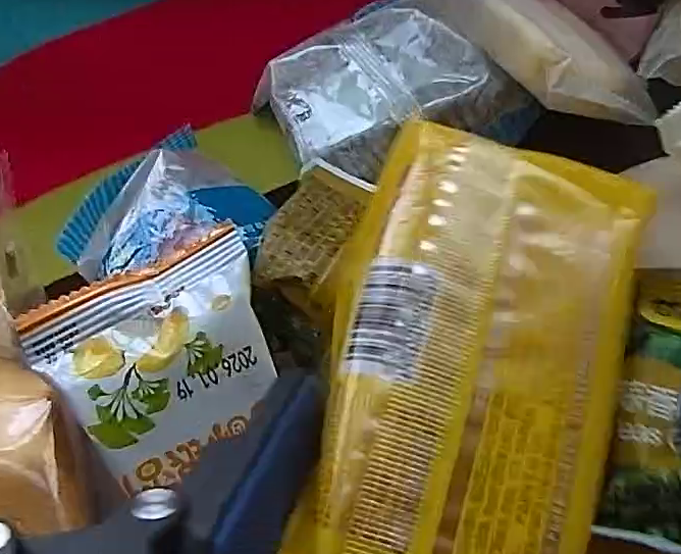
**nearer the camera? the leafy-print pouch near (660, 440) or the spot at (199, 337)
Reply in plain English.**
The nearer to the camera, of the leafy-print pouch near (660, 440) and the spot at (199, 337), is the leafy-print pouch near (660, 440).

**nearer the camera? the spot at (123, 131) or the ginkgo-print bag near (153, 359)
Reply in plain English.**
The nearer to the camera, of the spot at (123, 131) and the ginkgo-print bag near (153, 359), is the ginkgo-print bag near (153, 359).

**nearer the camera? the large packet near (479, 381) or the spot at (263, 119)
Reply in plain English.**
The nearer to the camera, of the large packet near (479, 381) and the spot at (263, 119), is the large packet near (479, 381).

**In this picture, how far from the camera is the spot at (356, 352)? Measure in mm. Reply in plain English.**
Looking through the camera, the spot at (356, 352) is about 101 mm away.

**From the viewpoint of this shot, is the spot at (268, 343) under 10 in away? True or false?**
true

